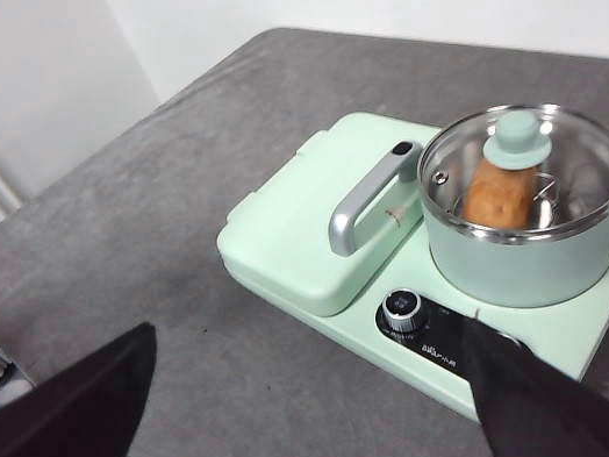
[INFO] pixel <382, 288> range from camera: 482 mm
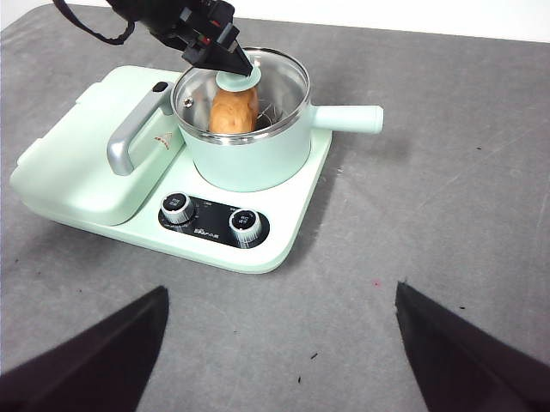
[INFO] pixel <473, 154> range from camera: 538 mm
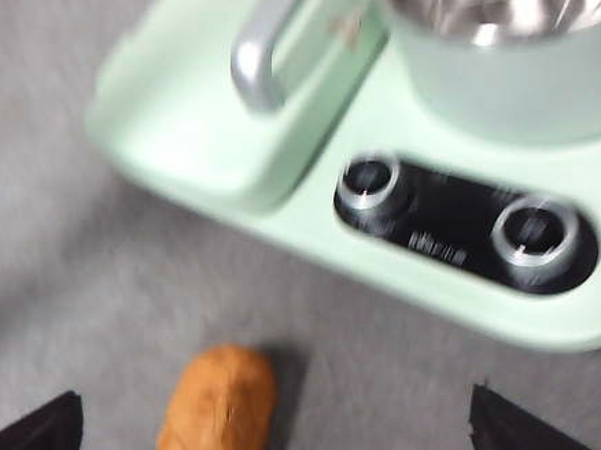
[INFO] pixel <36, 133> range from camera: 578 mm
